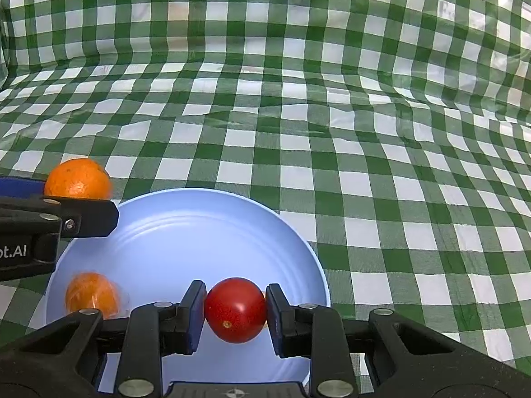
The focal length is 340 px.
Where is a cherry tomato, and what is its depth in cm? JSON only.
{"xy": [236, 309], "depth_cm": 12.9}
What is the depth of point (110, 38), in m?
0.485
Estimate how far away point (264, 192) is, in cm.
32.1
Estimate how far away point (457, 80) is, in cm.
45.9
